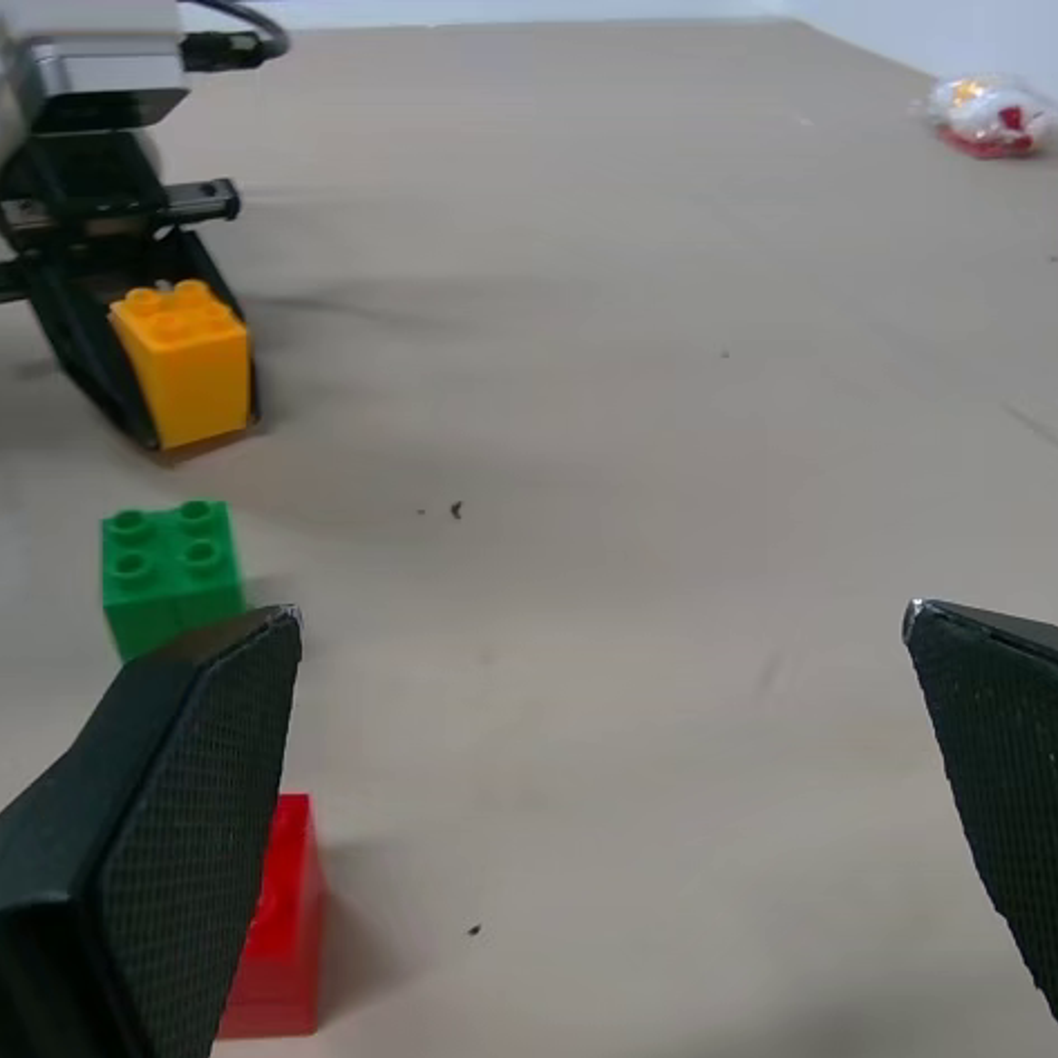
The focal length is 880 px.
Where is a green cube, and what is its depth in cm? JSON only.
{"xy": [171, 564], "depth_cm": 21.2}
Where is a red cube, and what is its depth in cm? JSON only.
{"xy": [276, 978], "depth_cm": 15.1}
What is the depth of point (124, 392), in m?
0.280
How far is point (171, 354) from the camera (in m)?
0.268
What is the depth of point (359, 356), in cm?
34.2
